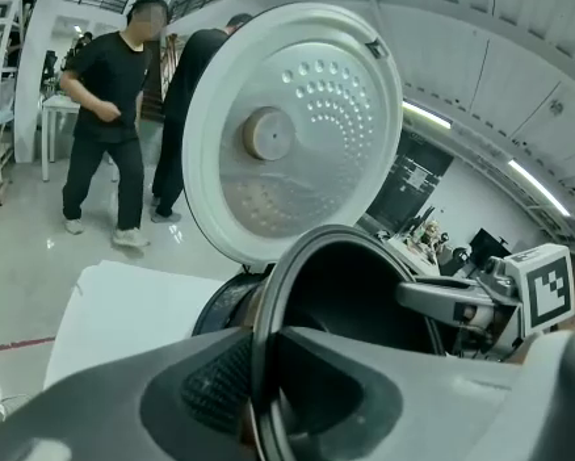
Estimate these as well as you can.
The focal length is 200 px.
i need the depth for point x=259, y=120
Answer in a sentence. Point x=259, y=120 lies at roughly 12.7 cm from the camera.
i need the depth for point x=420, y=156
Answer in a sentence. The z-distance from the camera to point x=420, y=156 is 402.9 cm.
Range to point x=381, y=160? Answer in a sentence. Point x=381, y=160 lies at roughly 24.9 cm from the camera.
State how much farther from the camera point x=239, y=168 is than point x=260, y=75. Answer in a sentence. How much farther point x=239, y=168 is than point x=260, y=75 from the camera: 3.4 cm.
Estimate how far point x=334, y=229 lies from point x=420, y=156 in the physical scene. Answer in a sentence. Taking depth into account, point x=420, y=156 and point x=334, y=229 are 519.3 cm apart.
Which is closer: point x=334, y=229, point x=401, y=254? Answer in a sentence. Between point x=334, y=229 and point x=401, y=254, the one that comes first in depth is point x=334, y=229.
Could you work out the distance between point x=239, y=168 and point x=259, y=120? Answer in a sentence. The direct distance between point x=239, y=168 and point x=259, y=120 works out to 3.9 cm.
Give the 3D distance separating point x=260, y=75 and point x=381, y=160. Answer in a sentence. Point x=260, y=75 and point x=381, y=160 sit about 19.9 cm from each other.
